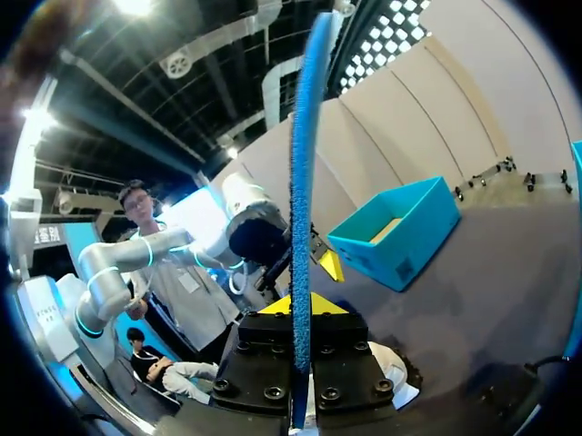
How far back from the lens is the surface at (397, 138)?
1.916 metres
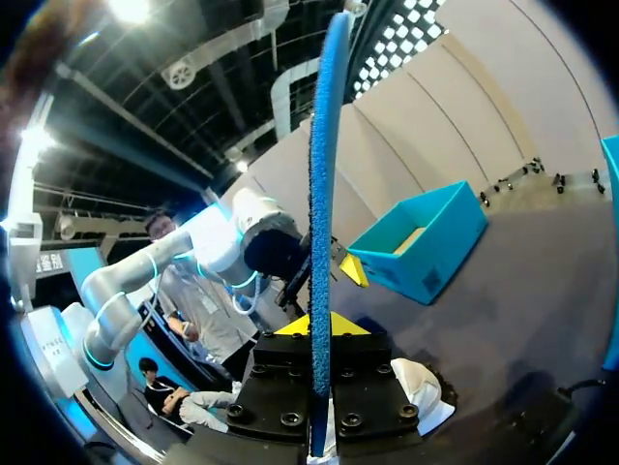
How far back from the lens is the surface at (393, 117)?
1.893 metres
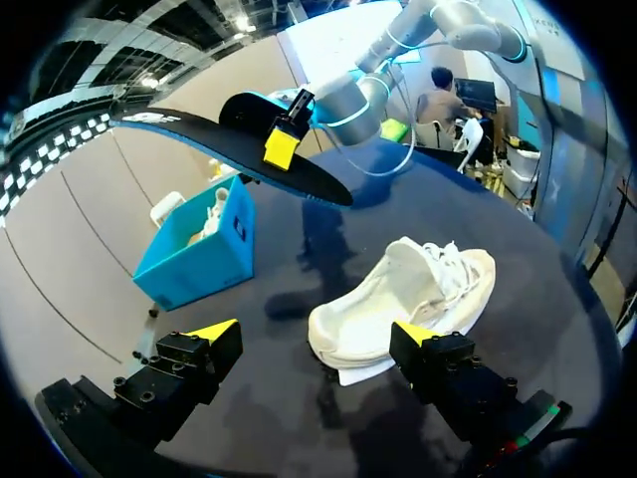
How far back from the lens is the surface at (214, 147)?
0.128 metres
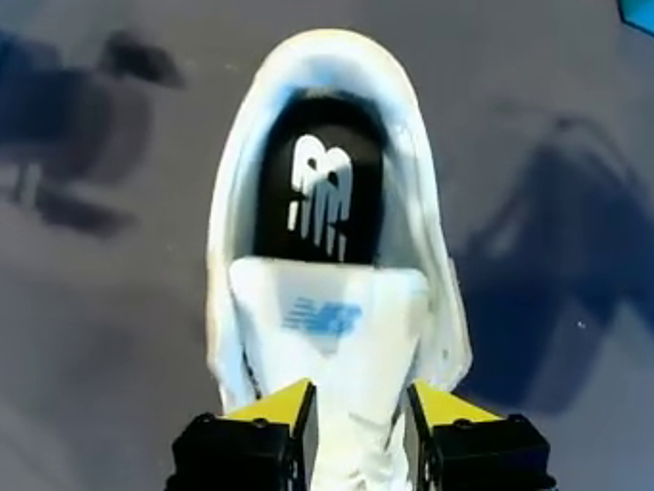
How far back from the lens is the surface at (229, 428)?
0.087 metres
